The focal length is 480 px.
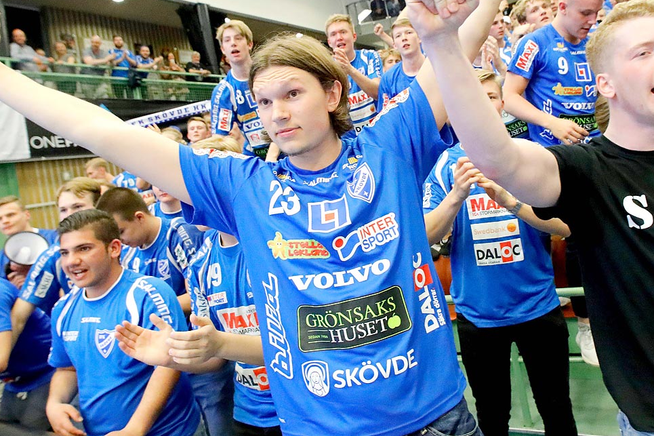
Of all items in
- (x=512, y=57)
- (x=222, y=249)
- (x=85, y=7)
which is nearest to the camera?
(x=222, y=249)

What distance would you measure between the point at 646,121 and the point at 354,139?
2.83 ft

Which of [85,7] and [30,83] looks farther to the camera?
[85,7]

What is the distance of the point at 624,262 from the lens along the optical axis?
3.82 ft

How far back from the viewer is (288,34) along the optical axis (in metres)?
1.57

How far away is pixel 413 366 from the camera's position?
1.29m

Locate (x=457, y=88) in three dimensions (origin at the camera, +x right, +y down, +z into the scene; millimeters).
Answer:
(295, -290, 997)

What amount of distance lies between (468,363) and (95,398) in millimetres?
1695

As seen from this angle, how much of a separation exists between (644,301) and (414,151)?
737mm

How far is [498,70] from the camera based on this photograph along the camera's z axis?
4.12 m

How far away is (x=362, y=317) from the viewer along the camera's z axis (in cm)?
128

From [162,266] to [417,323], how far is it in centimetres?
230

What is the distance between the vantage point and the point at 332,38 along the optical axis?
14.4ft

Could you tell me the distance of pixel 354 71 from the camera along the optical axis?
4248mm

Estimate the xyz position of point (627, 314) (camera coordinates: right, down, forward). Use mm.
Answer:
(784, 246, 1171)

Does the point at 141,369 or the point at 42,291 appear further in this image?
the point at 42,291

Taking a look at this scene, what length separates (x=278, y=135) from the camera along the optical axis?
1.38 meters

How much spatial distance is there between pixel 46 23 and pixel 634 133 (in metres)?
15.5

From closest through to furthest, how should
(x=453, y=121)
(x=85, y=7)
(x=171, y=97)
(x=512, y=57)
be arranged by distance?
(x=453, y=121) → (x=512, y=57) → (x=171, y=97) → (x=85, y=7)

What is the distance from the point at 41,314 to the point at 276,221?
2684 mm

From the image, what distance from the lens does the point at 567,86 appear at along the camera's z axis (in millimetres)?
2833

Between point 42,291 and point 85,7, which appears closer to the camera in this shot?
point 42,291

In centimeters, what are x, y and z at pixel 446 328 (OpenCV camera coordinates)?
(36, 32, 141)
